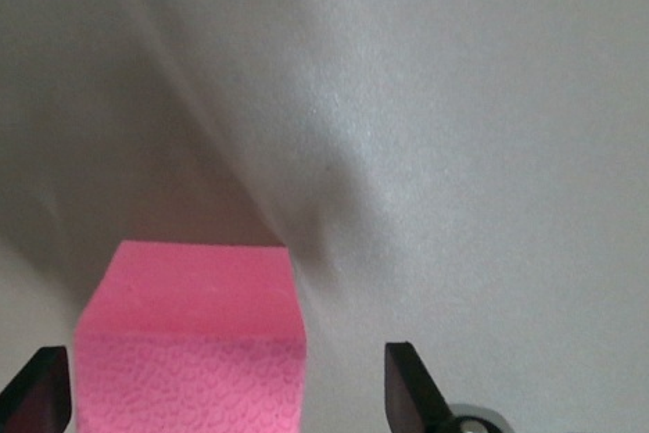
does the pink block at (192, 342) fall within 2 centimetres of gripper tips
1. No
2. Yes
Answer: 1.
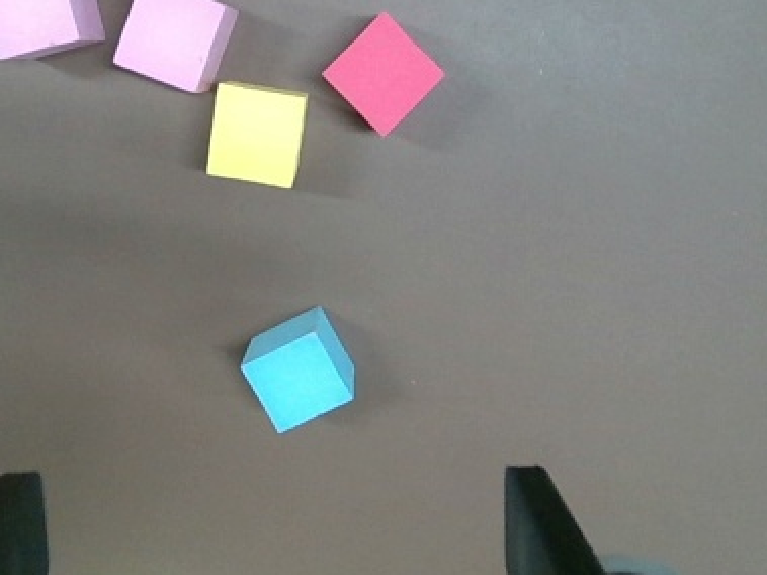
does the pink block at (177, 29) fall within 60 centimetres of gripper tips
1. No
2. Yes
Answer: 2.
